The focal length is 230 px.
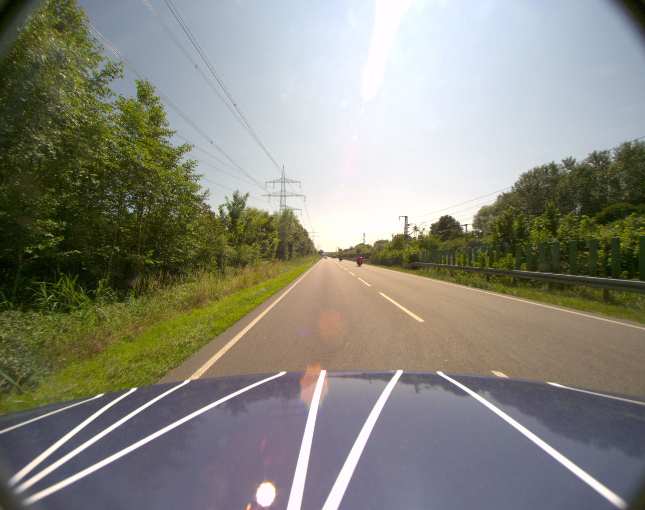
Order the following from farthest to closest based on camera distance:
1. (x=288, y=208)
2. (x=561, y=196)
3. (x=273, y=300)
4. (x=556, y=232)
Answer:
(x=561, y=196) > (x=288, y=208) > (x=556, y=232) > (x=273, y=300)

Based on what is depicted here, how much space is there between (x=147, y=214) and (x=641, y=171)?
56.1 meters

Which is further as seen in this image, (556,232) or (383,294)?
(556,232)

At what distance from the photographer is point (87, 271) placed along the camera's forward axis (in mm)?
8398

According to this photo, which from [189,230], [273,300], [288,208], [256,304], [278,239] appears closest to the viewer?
[256,304]

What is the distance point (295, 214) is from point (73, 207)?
32.7m

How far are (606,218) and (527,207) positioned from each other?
1753cm

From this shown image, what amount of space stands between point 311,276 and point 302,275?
1.08 meters

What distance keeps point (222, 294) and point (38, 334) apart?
527 centimetres

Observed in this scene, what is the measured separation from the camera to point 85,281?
334 inches

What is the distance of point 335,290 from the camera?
1068cm

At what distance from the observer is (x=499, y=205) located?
195 ft

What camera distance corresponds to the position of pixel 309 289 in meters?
11.2

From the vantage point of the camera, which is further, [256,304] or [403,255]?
[403,255]

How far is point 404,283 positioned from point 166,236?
490 inches

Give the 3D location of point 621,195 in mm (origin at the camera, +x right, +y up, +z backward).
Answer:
(43232, 8948, -32849)

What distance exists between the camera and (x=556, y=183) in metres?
39.6

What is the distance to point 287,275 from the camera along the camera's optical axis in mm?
19091

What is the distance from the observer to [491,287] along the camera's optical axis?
1109cm

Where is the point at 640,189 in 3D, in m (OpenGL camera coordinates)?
(44.20, 9.46, -31.59)

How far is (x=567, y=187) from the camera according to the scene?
1427 inches

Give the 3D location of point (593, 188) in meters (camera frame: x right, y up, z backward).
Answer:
(42.37, 10.84, -35.63)
